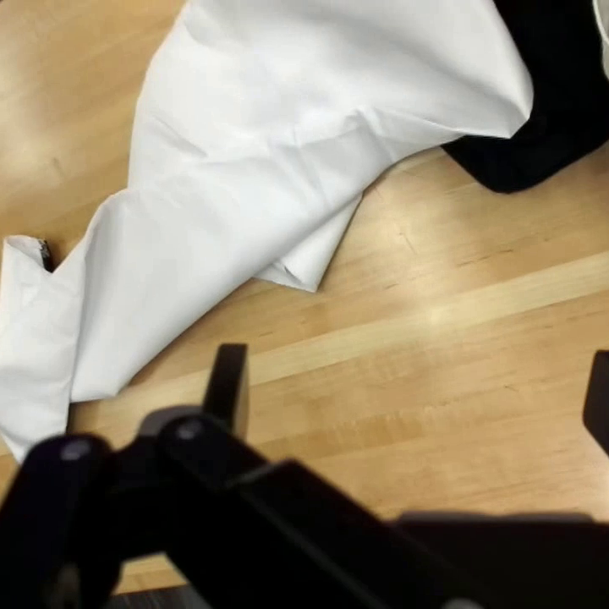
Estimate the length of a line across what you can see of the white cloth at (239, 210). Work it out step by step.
Actual span ≈ 22.6 cm
Opposite edges: (142, 88), (301, 289)
Apparent span = √((301 - 142)² + (289 - 88)²) = 256 px
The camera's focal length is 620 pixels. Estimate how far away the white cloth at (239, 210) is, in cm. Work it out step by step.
Depth = focal length × actual span / apparent span = 620 × 22.6 / 256 = 54.7 cm
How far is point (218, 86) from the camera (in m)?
0.515
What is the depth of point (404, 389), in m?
0.516
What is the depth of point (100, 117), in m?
0.570
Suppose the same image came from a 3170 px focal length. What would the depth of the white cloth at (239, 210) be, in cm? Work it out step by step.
Depth = focal length × actual span / apparent span = 3170 × 22.6 / 256 = 279.9 cm
